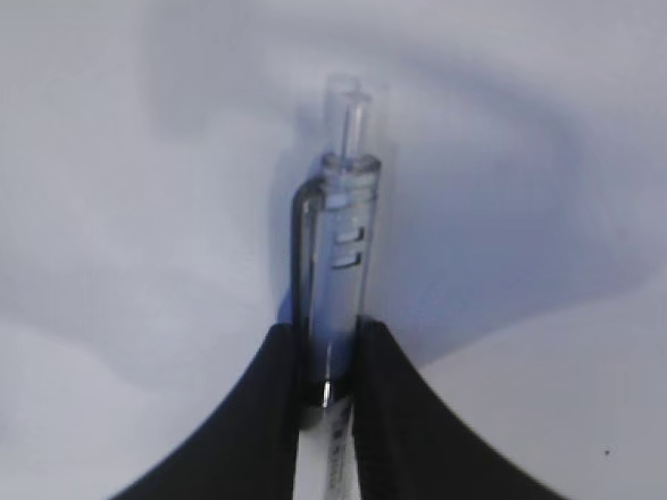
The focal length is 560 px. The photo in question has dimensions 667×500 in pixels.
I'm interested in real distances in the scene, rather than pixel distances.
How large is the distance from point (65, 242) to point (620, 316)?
11.6 centimetres

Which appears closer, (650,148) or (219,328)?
(650,148)

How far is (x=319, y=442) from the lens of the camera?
0.391 ft

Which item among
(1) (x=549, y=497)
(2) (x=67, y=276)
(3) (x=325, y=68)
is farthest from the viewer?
(2) (x=67, y=276)

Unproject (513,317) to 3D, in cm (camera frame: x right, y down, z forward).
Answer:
(3.7, 1.4, 11.8)

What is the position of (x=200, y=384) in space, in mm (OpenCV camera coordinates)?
(-31, 31, 131)

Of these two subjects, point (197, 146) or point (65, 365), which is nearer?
point (197, 146)

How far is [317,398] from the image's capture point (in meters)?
0.115

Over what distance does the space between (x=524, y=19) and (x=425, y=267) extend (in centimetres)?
4.9

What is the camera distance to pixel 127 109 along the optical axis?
105 mm

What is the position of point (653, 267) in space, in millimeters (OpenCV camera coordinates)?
(62, 3, 110)

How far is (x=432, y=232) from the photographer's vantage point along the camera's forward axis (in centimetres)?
11.1

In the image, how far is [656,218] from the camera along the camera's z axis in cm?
10.6

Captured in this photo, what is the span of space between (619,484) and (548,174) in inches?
3.17

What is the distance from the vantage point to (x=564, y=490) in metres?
0.138

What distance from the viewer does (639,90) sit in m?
0.096

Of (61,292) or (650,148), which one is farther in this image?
(61,292)

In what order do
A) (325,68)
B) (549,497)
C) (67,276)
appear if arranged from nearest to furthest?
(549,497), (325,68), (67,276)

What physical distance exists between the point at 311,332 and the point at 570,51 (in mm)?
68

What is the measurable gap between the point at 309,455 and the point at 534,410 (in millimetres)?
51

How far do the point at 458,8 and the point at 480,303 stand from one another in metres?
0.058

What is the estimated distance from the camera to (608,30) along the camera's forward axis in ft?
0.302

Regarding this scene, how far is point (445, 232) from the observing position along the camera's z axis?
110mm
